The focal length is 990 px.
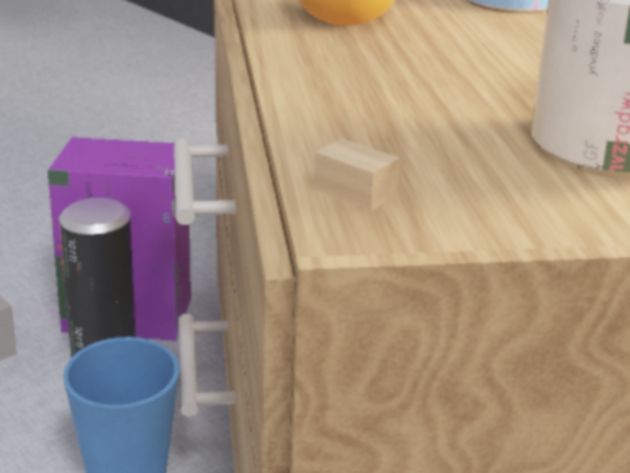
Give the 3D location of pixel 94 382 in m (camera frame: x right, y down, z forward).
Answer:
(-0.151, 0.099, 0.683)

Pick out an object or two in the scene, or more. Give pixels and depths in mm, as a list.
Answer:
- cup (123, 431): 633 mm

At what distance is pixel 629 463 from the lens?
18.10 inches

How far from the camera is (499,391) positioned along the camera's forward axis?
0.430 meters

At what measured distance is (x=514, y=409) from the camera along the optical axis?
436mm

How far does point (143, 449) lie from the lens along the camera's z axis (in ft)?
2.128

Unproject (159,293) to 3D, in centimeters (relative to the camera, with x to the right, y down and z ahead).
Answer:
(-12.7, 4.7, 81.7)

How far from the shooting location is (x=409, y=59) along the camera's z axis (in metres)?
0.610

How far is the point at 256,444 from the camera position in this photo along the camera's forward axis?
1.590 feet

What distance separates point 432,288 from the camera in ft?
1.311

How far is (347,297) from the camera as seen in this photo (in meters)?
0.396
